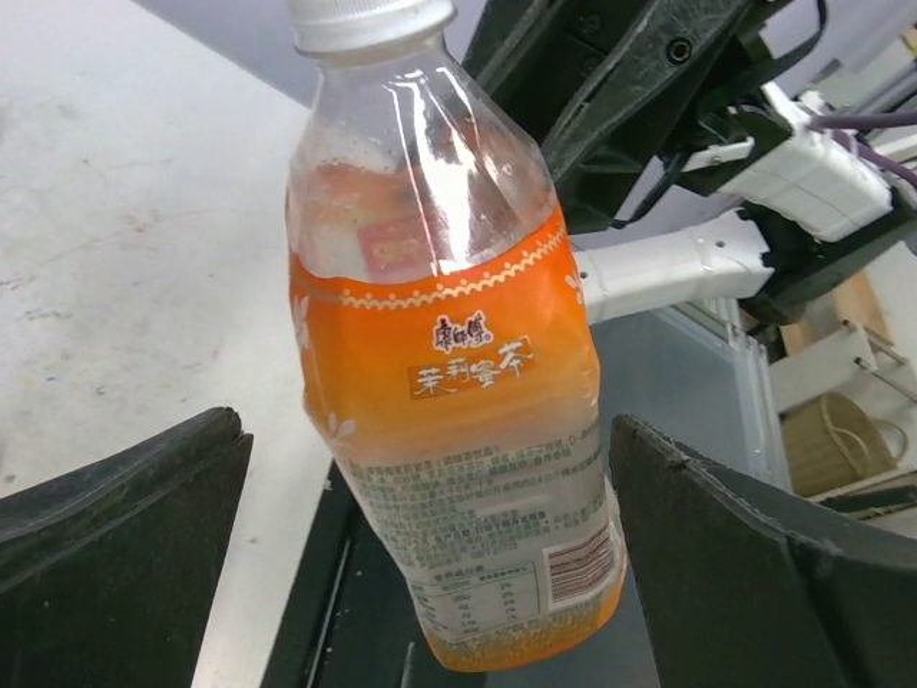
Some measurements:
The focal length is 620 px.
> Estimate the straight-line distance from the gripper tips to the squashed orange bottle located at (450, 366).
My estimate: 4.1cm.
